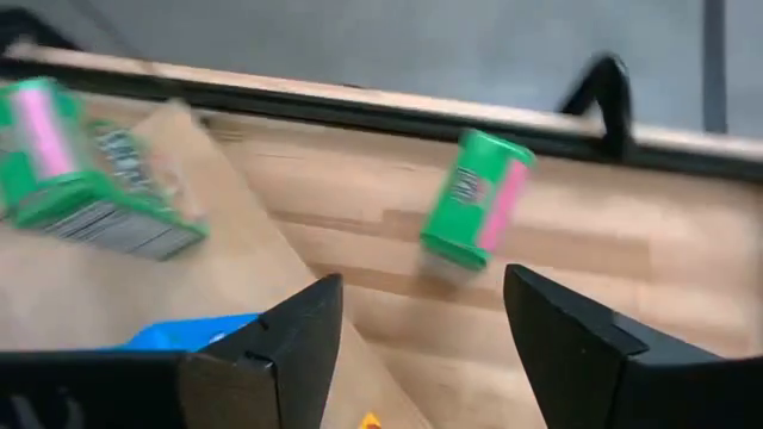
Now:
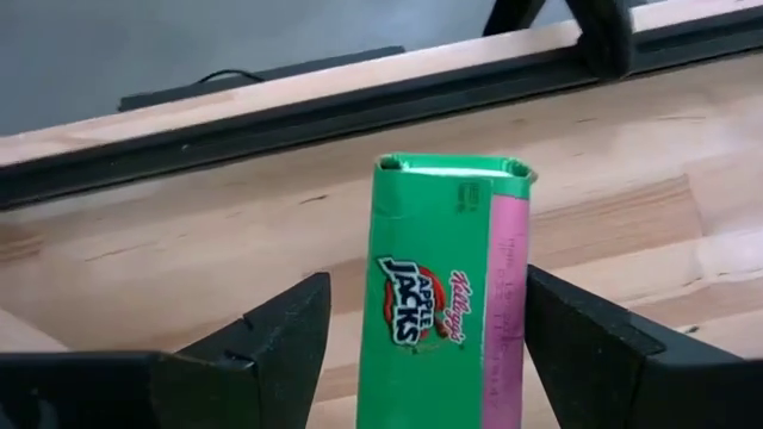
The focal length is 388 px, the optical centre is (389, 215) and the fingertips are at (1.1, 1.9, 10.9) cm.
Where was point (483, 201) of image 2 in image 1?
[508, 158]
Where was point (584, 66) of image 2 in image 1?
[599, 149]
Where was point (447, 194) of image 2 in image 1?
[494, 150]
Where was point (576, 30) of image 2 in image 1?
[603, 127]
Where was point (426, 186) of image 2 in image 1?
[487, 144]
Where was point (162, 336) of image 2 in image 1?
[288, 212]
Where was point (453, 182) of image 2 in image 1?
[498, 147]
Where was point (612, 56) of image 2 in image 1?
[615, 146]
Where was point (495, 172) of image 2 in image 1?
[518, 150]
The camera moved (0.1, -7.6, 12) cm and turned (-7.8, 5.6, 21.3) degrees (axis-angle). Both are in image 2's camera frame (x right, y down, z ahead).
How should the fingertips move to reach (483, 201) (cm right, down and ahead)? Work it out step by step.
Same point in image 1: (508, 158)
Lens distortion: small
Without the rotation = (508, 158) rotated by (7.8, -5.6, -21.3) degrees = (433, 72)
Parallax in y = 72 - 201 = -129 px
Pixels from centre = 72 - 215 = -143 px
Depth = (focal length * move down - pixels from centre * move ahead) / parallax = (388 * (-7.6) - (-143) * 12) / (-129) = (-2948.8 - (-1716)) / (-129) = -1232.8 / (-129) = 9.6 cm
Right of the camera = (x - centre x) * depth / focal length = (483 - 389) * 9.6 / 388 = 2.3 cm
Down from the camera = (y - centre y) * depth / focal length = (201 - 215) * 9.6 / 388 = -0.3 cm
Offset = (right, down, depth) - fingertips = (2.3, -0.3, 9.6) - (1.1, 1.9, 10.9) = (1.2, -2.2, -1.3) cm
Between the fingers? no
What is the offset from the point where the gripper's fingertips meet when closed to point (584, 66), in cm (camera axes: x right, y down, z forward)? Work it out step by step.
Same point in image 1: (599, 149)
Lens distortion: small
Without the rotation = (599, 149) rotated by (7.8, -5.6, -21.3) degrees = (514, 32)
Parallax in x = 514 - 584 = -70 px
Pixels from centre = 514 - 389 = 125 px
Depth = (focal length * move right - pixels from centre * move ahead) / parallax = (388 * 0.1 - 125 * 12) / (-70) = (38.8 - 1500) / (-70) = -1461.2 / (-70) = 20.9 cm
Right of the camera = (x - centre x) * depth / focal length = (584 - 389) * 20.9 / 388 = 10.5 cm
Down from the camera = (y - centre y) * depth / focal length = (66 - 215) * 20.9 / 388 = -8.0 cm
Offset = (right, down, depth) - fingertips = (10.5, -8.0, 20.9) - (1.1, 1.9, 10.9) = (9.4, -9.9, 10.0) cm
Between the fingers? no
